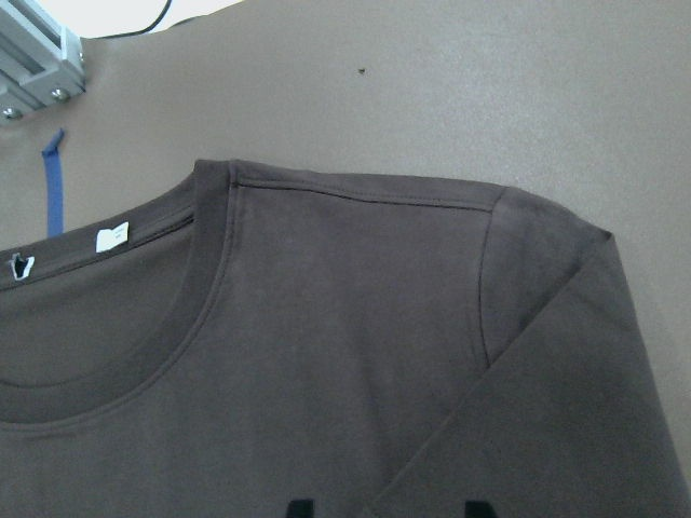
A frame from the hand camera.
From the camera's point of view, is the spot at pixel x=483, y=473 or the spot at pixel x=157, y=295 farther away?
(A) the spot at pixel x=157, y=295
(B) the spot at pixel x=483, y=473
A
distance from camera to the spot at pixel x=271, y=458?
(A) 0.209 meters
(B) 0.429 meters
A
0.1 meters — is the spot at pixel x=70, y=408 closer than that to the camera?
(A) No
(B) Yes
A
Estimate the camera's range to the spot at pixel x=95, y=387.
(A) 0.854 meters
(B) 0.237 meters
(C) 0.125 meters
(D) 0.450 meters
B
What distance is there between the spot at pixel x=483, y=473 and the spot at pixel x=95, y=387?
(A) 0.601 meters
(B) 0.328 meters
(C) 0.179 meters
C
